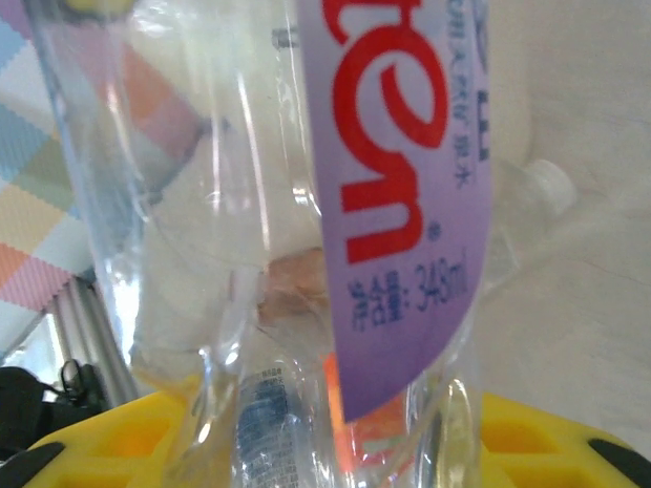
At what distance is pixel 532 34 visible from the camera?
42.7cm

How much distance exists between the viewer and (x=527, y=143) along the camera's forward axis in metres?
0.370

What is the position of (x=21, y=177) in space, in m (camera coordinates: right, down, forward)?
(-0.440, -0.096, 0.583)

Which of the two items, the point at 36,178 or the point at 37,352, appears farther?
the point at 37,352

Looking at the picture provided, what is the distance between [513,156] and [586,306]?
0.148 m

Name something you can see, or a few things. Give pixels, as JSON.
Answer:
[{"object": "clear plastic bottle", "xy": [300, 199]}]

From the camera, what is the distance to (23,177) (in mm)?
585

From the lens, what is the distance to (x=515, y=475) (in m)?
0.057

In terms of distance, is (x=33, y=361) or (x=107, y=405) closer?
(x=107, y=405)

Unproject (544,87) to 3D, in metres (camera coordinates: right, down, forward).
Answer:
(0.206, -0.147, 0.389)

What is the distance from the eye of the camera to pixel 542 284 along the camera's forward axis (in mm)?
307

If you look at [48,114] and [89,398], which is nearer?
[89,398]

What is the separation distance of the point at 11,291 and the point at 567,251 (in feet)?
2.506

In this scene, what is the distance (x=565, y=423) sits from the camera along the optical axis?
0.068 metres

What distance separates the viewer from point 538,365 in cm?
28.3

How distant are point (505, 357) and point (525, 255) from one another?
8.2cm

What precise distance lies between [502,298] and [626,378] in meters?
0.089

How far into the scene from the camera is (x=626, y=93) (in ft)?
1.133
